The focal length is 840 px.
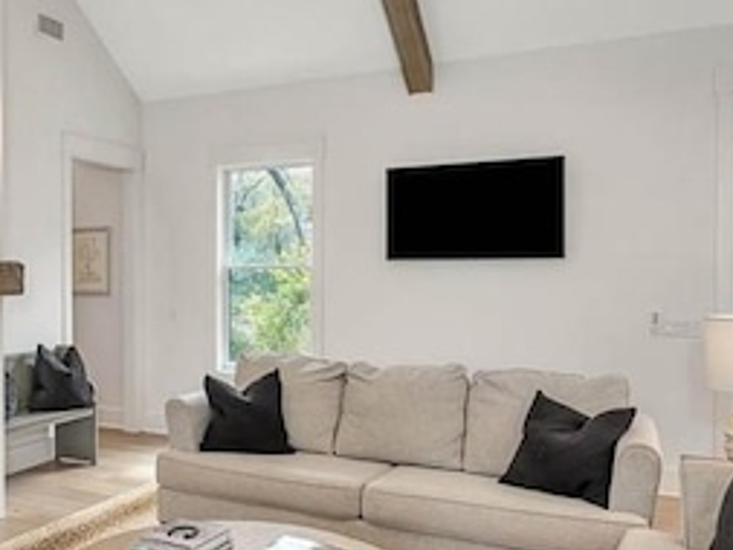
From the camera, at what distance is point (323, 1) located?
18.7ft

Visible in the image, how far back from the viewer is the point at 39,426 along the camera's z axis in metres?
4.94

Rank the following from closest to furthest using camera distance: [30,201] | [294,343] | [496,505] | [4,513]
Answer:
[496,505]
[4,513]
[30,201]
[294,343]

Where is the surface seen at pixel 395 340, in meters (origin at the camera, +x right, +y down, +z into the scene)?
(0.15, 0.46, 6.15)

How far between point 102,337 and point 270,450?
3.35 m

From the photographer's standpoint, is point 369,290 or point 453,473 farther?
point 369,290

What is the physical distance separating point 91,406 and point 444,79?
3.29 metres

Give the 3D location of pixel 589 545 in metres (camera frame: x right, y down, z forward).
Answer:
(0.75, 0.97, 3.23)

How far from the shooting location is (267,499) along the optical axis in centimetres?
367

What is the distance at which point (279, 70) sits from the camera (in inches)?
249

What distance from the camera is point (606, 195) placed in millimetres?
5743

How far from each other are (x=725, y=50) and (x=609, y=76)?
2.00ft

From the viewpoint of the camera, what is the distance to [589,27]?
5708mm

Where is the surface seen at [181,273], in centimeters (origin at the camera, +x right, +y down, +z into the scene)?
(-152, -1, 666)

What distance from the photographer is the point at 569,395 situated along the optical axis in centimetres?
386

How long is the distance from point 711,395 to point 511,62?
2.40m

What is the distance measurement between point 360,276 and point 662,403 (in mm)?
2052

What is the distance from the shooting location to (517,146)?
19.4 ft

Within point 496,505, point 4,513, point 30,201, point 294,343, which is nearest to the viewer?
point 496,505

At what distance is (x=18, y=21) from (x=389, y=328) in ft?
10.9

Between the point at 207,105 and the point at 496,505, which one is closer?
the point at 496,505

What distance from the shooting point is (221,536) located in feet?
8.98
